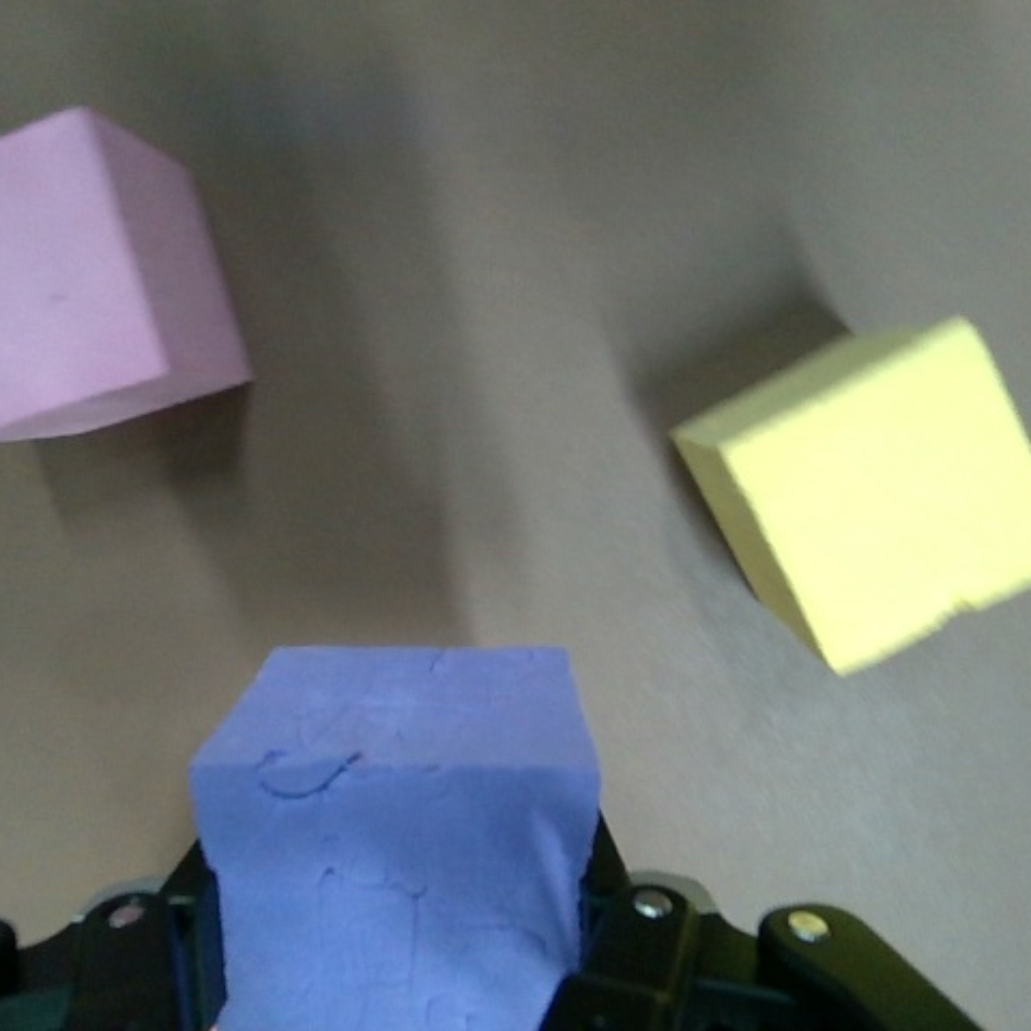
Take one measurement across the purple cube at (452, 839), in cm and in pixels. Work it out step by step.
True size ≈ 5.9 cm
Endpoints: (202, 839), (591, 839)
Apparent size = 591 - 202 = 389 px
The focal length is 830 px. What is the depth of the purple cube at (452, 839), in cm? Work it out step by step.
Distance from the camera = focal length * true size / apparent size = 830 * 5.9 / 389 = 12.6 cm
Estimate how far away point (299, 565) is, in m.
0.256
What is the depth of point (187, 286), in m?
0.219
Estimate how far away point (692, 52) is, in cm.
22.7
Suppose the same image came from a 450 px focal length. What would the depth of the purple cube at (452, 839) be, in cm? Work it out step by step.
Distance from the camera = focal length * true size / apparent size = 450 * 5.9 / 389 = 6.8 cm
